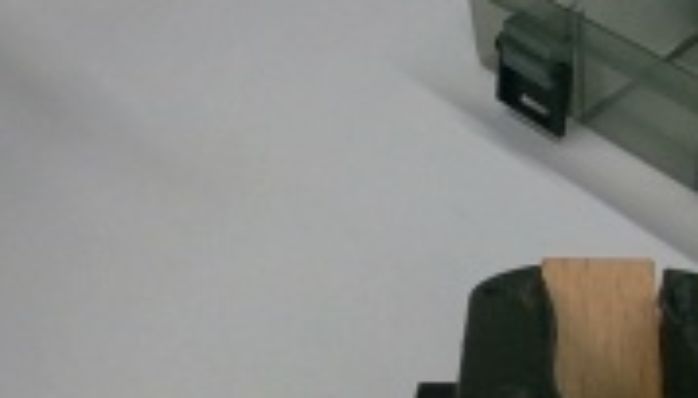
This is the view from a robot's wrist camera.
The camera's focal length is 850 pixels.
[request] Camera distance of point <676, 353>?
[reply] 3.0 inches, roughly.
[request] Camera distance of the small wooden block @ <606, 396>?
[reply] 3.2 inches, roughly.
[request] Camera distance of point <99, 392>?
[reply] 9.0 inches, roughly.
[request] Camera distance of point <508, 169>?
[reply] 10.0 inches, roughly.
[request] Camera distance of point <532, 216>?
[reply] 9.4 inches, roughly.
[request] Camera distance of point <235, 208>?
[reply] 10.5 inches, roughly.
